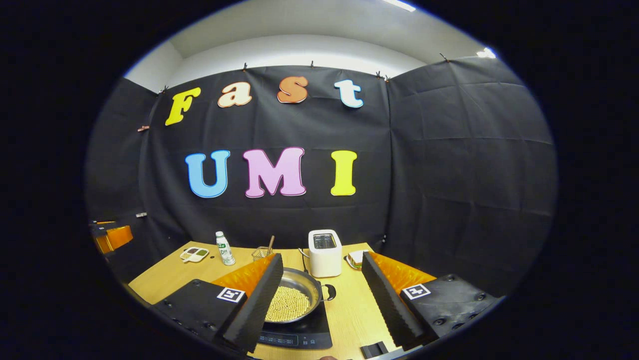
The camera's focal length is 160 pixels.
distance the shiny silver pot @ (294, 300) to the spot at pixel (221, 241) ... 461 millimetres
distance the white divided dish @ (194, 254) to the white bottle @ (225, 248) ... 281 millimetres
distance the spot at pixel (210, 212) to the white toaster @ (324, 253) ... 802 millimetres
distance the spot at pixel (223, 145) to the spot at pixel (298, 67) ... 901 millimetres
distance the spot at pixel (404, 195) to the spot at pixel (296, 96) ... 1091 millimetres
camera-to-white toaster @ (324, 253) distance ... 547 millimetres
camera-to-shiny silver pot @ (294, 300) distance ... 366 millimetres
